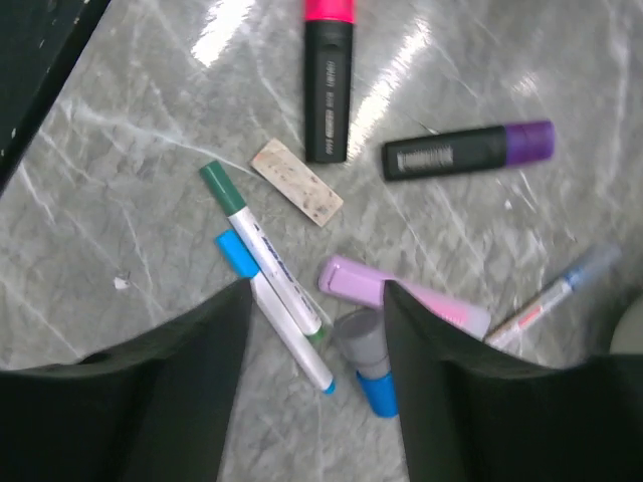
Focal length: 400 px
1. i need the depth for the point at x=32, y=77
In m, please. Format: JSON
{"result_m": 0.198}
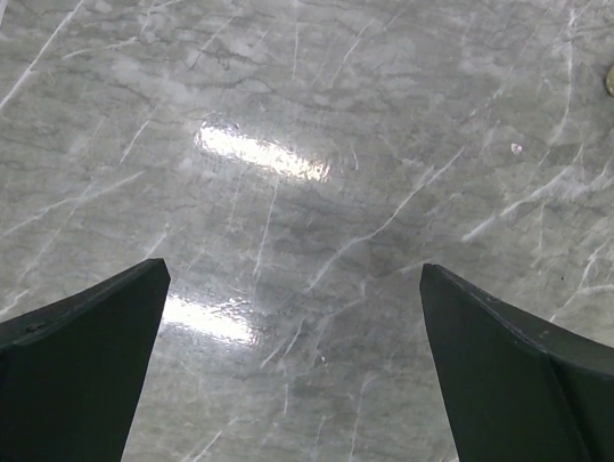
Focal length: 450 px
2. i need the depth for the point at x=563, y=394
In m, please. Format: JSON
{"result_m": 0.067}
